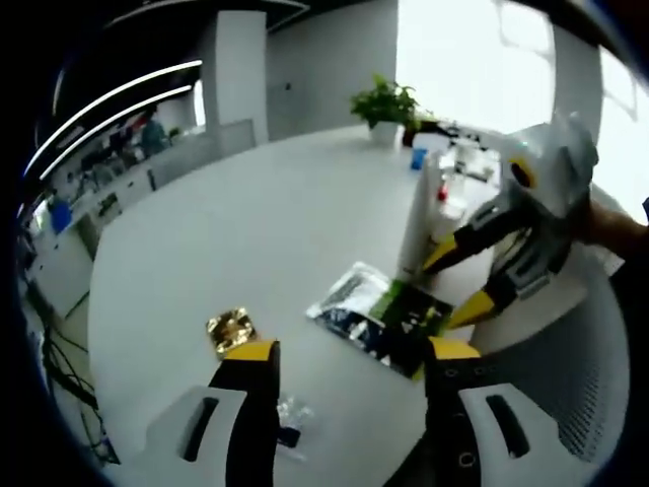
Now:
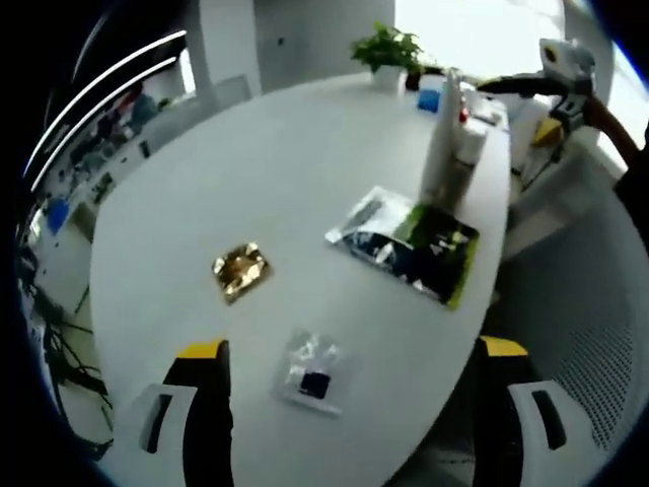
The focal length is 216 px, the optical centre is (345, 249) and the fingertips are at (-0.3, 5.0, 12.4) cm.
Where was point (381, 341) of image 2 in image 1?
[348, 407]
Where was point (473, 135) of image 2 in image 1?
[447, 218]
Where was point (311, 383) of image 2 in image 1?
[285, 435]
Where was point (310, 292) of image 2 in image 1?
[290, 361]
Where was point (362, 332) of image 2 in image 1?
[331, 398]
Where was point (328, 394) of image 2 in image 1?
[298, 445]
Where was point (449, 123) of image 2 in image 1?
[425, 208]
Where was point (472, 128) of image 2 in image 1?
[447, 211]
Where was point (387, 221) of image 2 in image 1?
[364, 299]
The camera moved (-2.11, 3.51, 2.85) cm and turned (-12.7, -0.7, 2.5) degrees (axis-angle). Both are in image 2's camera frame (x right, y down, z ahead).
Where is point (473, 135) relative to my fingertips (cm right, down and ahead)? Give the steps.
Match in image 1: (447, 218)
Lens distortion: too large to triangulate
Estimated depth ≈ 17.6 cm
Right of the camera ≈ 13.5 cm
Down from the camera ≈ -12.1 cm
From the fingertips = (right, down, depth) - fingertips = (13.5, -12.1, 17.6) - (-0.3, 5.0, 12.4) = (13.8, -17.1, 5.2) cm
Between the fingers? no
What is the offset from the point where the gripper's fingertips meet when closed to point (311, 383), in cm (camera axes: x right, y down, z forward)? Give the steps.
Match in image 1: (285, 435)
Lens distortion: too large to triangulate
Estimated depth ≈ 15.3 cm
Right of the camera ≈ -2.8 cm
Down from the camera ≈ 11.0 cm
From the fingertips = (right, down, depth) - fingertips = (-2.8, 11.0, 15.3) - (-0.3, 5.0, 12.4) = (-2.5, 6.0, 2.9) cm
Between the fingers? no
